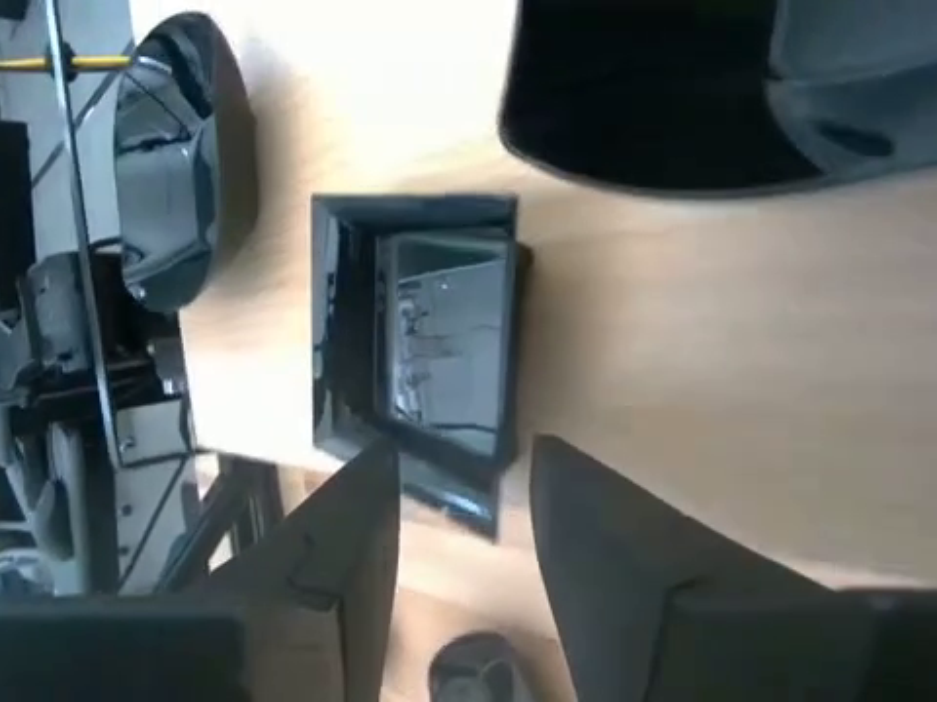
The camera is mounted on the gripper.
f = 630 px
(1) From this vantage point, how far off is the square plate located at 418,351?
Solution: 14.1 cm
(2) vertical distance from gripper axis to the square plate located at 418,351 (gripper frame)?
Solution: Up by 0.7 cm
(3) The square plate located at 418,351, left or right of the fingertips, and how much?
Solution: Left by 0.8 cm
